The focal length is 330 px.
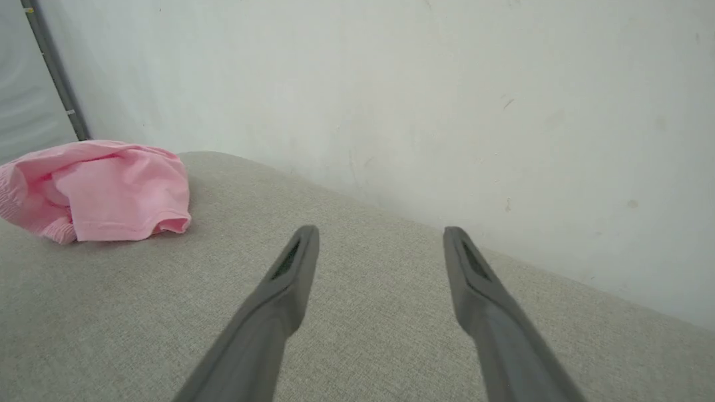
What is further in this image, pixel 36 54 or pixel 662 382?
pixel 36 54

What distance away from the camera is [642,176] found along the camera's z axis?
12.29 inches

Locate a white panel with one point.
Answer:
(4,74)

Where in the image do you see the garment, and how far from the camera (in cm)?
(91,190), 32.8 cm

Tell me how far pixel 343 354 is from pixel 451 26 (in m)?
0.358

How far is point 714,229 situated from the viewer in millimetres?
290

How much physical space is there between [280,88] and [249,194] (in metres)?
0.265

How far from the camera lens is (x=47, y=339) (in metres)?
0.232

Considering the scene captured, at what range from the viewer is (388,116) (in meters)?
0.480

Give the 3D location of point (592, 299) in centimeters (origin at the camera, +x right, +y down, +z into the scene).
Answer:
(21.0, 8.8, 27.9)

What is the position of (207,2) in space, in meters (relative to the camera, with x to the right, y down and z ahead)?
(-0.286, -0.378, 0.628)

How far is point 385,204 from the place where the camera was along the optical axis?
1.846ft

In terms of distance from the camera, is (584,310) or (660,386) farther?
(584,310)

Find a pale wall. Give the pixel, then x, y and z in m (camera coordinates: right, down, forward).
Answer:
(423, 54), at (0.083, -0.185, 0.404)

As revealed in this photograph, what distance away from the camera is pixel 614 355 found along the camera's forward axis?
0.721 feet

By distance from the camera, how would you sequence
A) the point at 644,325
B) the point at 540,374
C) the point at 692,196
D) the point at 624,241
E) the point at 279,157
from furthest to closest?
the point at 279,157 > the point at 624,241 > the point at 692,196 > the point at 644,325 > the point at 540,374

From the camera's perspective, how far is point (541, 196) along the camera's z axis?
0.388 meters

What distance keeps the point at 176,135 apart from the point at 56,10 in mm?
767

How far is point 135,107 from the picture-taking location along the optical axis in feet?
3.524

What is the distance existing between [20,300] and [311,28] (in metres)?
0.456
